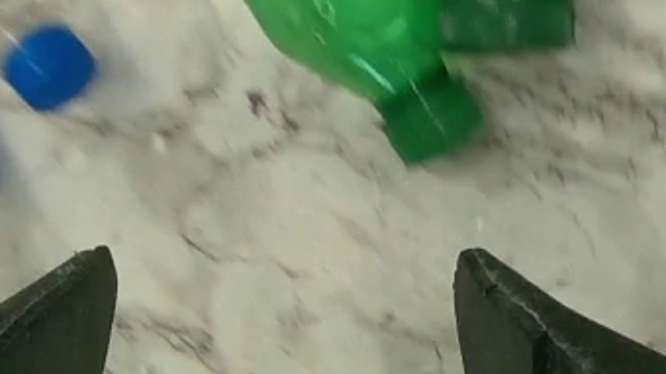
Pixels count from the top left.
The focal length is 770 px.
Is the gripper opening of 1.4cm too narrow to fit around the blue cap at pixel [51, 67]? Yes.
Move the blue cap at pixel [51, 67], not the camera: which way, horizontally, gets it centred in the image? Right.
